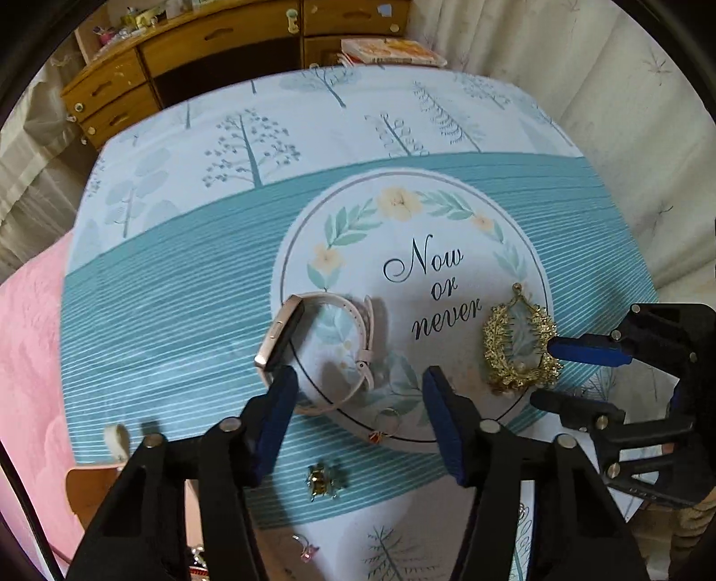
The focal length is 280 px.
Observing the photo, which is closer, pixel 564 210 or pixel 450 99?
pixel 564 210

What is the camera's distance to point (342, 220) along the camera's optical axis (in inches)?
7.22

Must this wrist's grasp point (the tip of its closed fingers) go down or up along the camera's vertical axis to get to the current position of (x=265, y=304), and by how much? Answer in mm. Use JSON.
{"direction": "up", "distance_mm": 34}

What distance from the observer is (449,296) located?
17.2 cm

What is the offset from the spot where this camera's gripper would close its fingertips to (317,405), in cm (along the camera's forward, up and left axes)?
(1.6, -2.2, 2.2)

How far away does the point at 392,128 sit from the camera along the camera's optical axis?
22.0 centimetres

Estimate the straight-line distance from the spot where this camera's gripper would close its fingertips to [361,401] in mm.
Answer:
28

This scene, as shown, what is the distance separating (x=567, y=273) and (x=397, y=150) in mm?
185

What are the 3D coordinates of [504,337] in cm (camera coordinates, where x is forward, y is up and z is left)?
(16.5, -2.3, -9.9)

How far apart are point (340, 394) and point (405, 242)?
10.7cm

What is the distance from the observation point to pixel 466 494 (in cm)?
13.3

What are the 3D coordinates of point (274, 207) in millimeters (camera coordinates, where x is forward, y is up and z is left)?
(183, 69, 59)

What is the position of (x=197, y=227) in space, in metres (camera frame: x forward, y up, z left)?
(0.175, 0.056, 0.118)

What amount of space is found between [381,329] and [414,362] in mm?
28

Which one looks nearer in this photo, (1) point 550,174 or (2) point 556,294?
(2) point 556,294

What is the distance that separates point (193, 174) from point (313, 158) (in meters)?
0.108

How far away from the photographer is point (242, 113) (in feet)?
0.714

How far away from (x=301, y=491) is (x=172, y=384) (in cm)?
10.3

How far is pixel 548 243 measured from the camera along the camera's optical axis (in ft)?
0.643

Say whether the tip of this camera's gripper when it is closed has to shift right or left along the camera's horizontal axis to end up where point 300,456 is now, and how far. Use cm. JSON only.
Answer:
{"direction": "left", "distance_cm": 3.1}

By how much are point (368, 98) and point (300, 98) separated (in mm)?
73

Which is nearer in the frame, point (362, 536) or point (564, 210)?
point (362, 536)

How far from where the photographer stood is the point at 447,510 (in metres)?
0.130

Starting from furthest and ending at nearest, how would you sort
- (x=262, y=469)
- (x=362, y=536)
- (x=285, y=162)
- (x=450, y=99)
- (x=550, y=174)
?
(x=450, y=99)
(x=550, y=174)
(x=285, y=162)
(x=362, y=536)
(x=262, y=469)

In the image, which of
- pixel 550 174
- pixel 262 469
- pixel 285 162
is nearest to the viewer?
pixel 262 469

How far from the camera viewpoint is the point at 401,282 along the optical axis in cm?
17.2

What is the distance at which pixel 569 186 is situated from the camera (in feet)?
0.750
